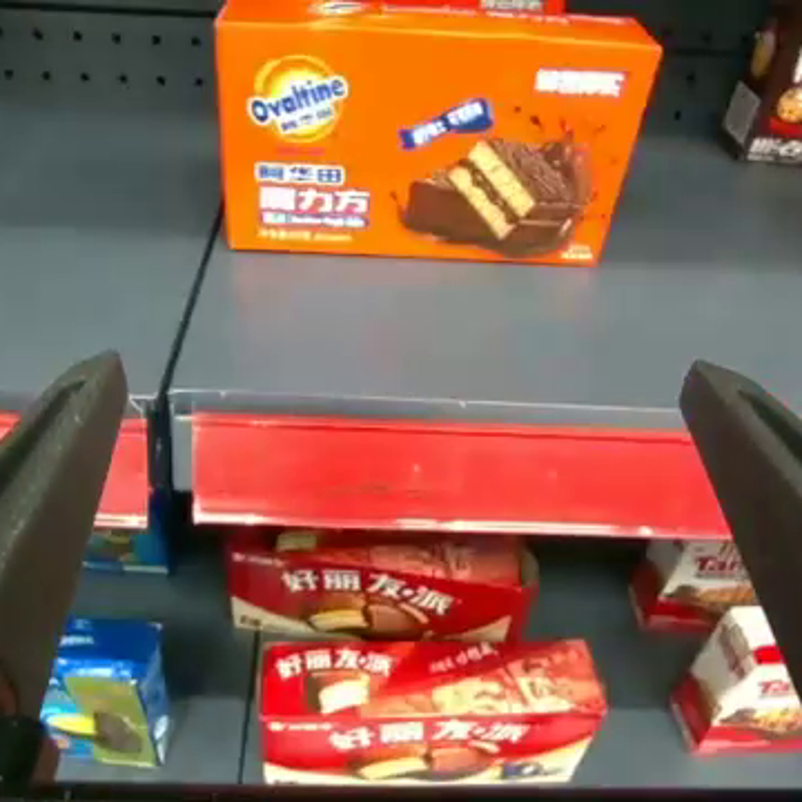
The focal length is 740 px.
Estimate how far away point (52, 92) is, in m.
0.45
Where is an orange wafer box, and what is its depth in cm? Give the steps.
Position in the image: (426, 130)
Opposite edges: (221, 120), (633, 139)
Size in the image = √((633 − 221)² + (139 − 120)²) = 412 px
Real size ≈ 16.4 cm
Depth = focal length × real size ÷ size in the image = 740 × 16.4 ÷ 412 = 29.5 cm
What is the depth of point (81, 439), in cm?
10.4
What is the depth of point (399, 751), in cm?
48.2
